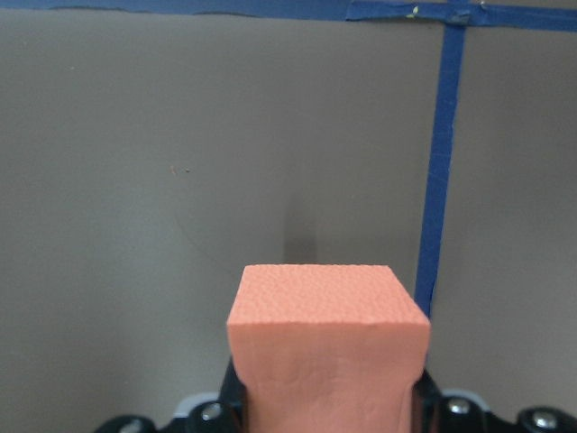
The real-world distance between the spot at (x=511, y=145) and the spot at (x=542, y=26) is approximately 5.5cm.
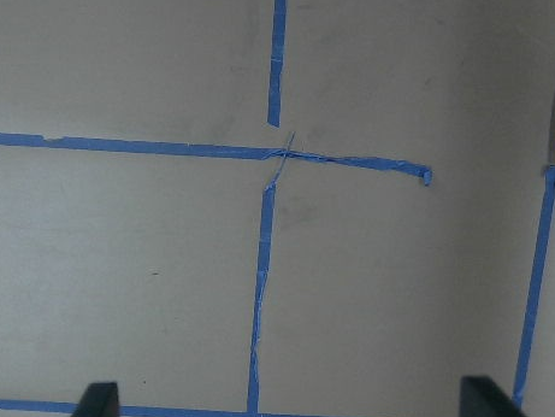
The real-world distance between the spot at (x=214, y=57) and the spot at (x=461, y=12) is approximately 20.2cm.
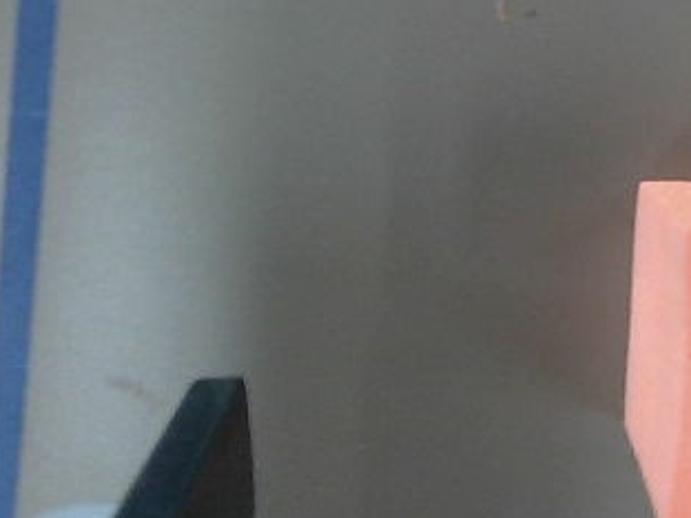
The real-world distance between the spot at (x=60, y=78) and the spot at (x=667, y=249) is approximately 15.3cm.
